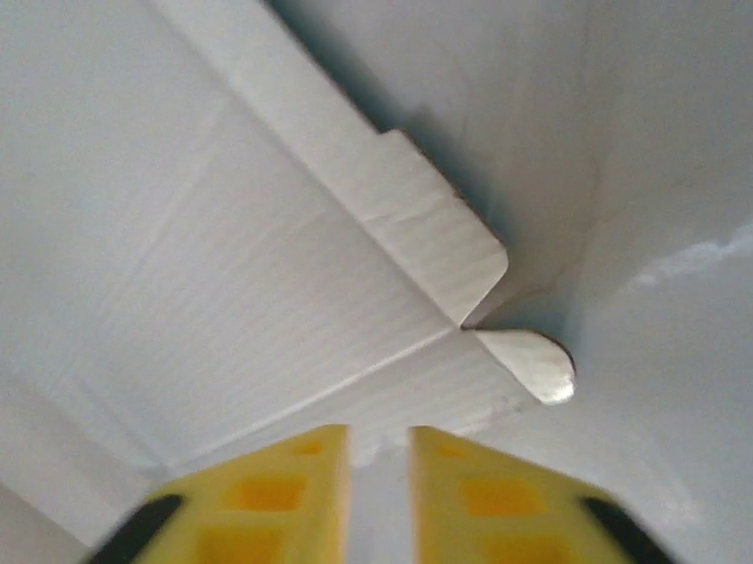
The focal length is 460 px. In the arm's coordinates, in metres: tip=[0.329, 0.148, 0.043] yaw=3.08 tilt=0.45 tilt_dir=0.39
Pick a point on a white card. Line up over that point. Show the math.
White card: pixel (271, 295)
Going straight down, the gripper lands at: (428, 349)
Gap right in the picture ≈ -0.046 m
Gap up in the picture ≈ 0.003 m
Picture right, in the arm's axes = (cos(yaw), sin(yaw)) = (cos(3.08), sin(3.08)) = (-0.998, 0.062)
Picture up, in the arm's axes = (-sin(yaw), cos(yaw)) = (-0.062, -0.998)
Move = gap right × picture right + gap up × picture up = -0.046 × (-0.998, 0.062) + 0.003 × (-0.062, -0.998) = (0.046, -0.006) m
Goal = tip + move = (0.329, 0.148) + (0.046, -0.006) = (0.375, 0.142) m
Length of the move = √(0.046² + (-0.006)²) = 0.046 m
Lined up already (within 0.02 m)? 0.046 ≥ 0.02, so no
